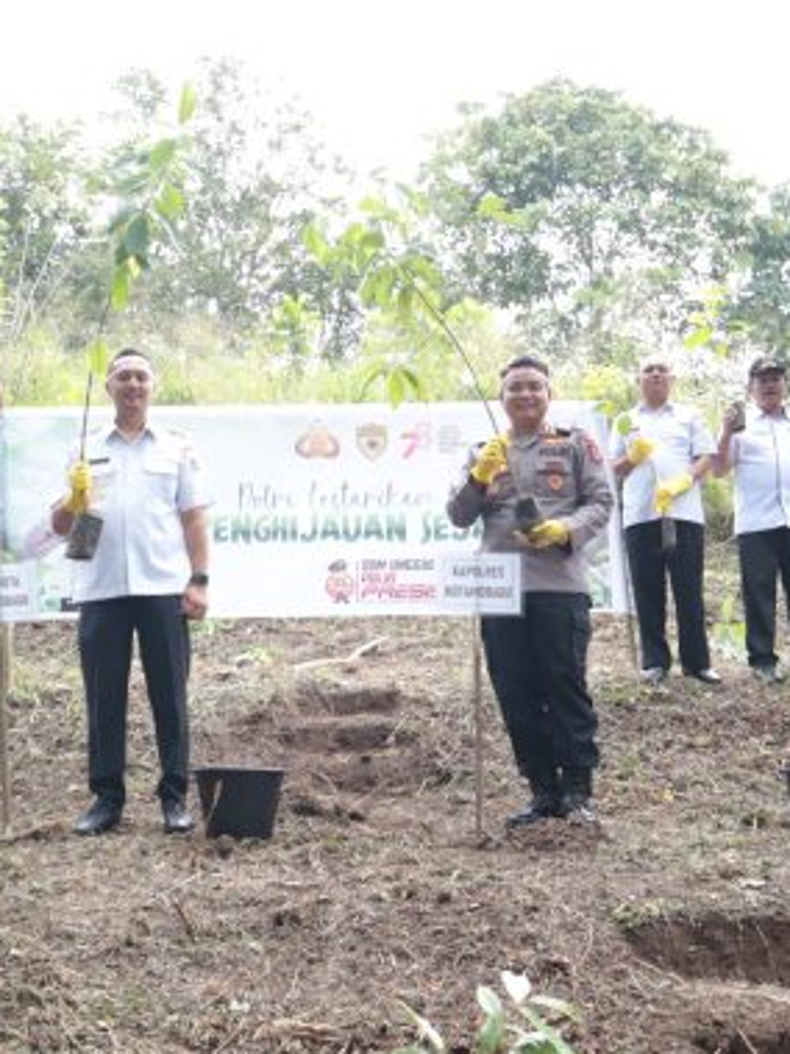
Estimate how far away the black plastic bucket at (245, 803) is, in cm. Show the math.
Edges: (198, 800), (281, 800)
Real size ≈ 27.3 cm
Size in pixels = 281 - 198 = 83 px
Focal length ≈ 1380 px
Distance = focal length * real size / size in pixels = 1380 * 27.3 / 83 = 453.9 cm
